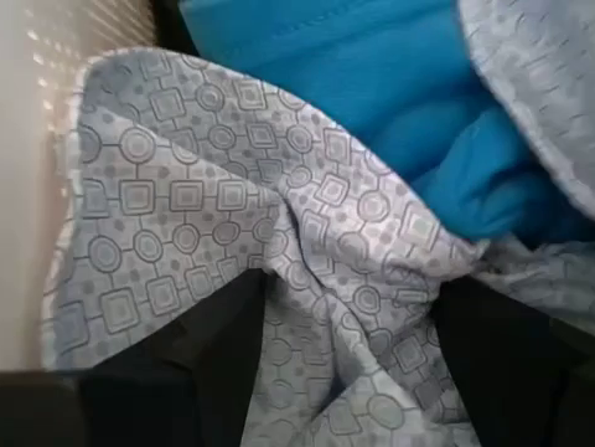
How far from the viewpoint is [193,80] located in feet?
0.355

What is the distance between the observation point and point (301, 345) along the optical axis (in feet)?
0.338

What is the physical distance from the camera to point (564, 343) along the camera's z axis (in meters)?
0.066

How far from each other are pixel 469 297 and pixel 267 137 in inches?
2.56

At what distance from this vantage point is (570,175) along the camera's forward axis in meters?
0.101

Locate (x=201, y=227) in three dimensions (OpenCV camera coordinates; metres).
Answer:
(-0.025, 0.001, 0.105)

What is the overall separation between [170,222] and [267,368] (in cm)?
4.4

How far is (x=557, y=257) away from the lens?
0.386 ft

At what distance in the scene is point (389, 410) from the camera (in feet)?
0.274

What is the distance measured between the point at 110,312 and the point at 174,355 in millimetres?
37

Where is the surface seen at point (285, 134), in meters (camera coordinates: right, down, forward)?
(-0.003, -0.024, 0.109)

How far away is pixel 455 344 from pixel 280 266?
0.046 metres

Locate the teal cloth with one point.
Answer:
(386, 101)

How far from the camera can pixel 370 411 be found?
0.279ft

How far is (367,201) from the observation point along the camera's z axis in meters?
0.101

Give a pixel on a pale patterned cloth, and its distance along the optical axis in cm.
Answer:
[224,212], 10.5 cm
